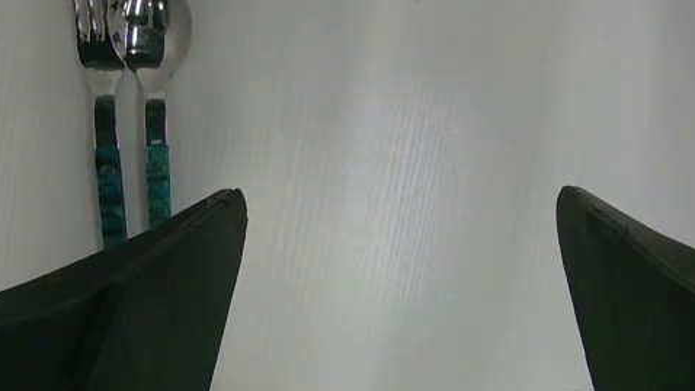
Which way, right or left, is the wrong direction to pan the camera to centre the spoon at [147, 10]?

right

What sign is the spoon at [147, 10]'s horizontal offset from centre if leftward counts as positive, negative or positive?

positive

